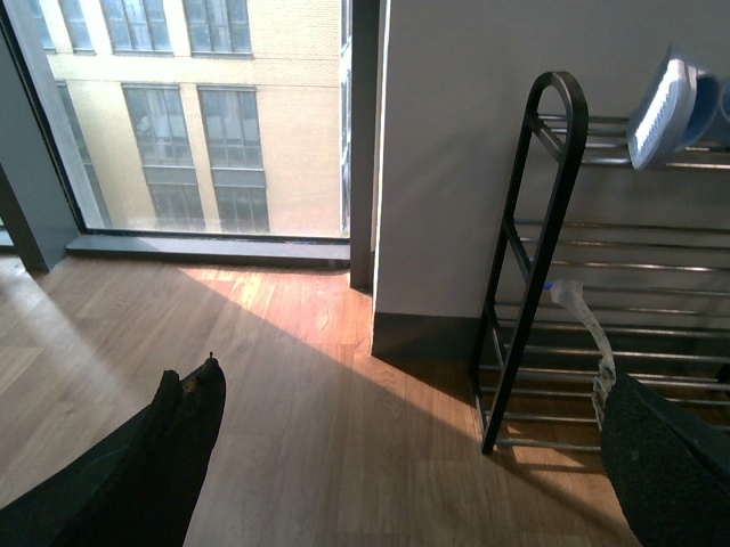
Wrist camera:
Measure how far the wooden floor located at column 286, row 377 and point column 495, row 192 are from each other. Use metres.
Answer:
About 0.465 metres, straight-line.
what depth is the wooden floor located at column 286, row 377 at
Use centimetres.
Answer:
79.7 centimetres or so.
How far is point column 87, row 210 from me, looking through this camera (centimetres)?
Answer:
Point column 87, row 210 sits about 117.8 centimetres away.
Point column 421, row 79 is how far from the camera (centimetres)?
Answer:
Approximately 54.8 centimetres.
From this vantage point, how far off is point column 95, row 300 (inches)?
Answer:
Estimated at 39.6 inches.
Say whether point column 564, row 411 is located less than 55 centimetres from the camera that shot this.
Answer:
no
